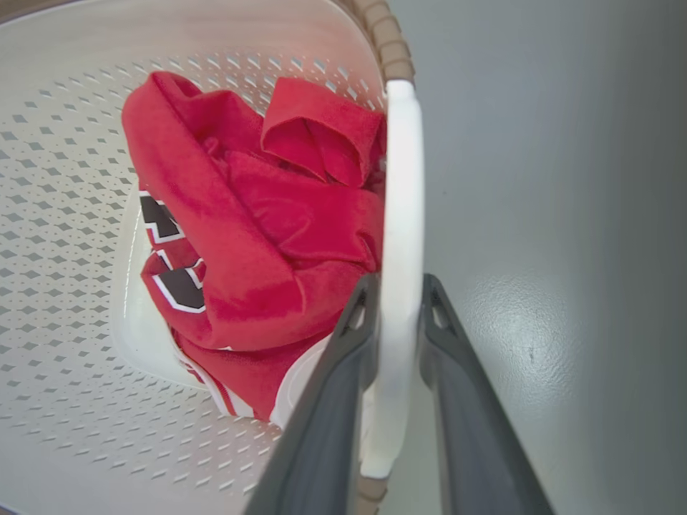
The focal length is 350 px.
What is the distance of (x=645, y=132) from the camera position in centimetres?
19.7

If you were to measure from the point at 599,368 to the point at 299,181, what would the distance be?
0.671 feet

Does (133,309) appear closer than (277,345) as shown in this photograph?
No

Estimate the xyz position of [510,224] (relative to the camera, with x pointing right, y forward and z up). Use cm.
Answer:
(10.9, 21.9, 2.1)

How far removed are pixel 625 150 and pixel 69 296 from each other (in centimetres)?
39.8

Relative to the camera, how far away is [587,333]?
0.649 feet

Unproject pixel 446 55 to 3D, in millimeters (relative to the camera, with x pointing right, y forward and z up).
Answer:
(75, 245, 147)

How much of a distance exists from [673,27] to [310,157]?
0.833 ft

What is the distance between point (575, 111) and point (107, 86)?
0.964ft

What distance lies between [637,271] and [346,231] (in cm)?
18.0

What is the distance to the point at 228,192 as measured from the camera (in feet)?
0.53

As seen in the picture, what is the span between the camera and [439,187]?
9.29 inches

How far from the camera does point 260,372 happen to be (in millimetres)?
188

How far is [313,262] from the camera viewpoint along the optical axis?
165 millimetres

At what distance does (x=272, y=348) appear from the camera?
182 mm

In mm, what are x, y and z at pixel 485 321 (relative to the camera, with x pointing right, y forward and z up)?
(92, 218, -42)

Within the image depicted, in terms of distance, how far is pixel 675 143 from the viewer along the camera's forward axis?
190 millimetres

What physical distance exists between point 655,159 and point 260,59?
24.0cm

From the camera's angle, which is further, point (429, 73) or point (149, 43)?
point (429, 73)

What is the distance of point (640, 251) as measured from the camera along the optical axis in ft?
0.63

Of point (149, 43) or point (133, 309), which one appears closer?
point (149, 43)
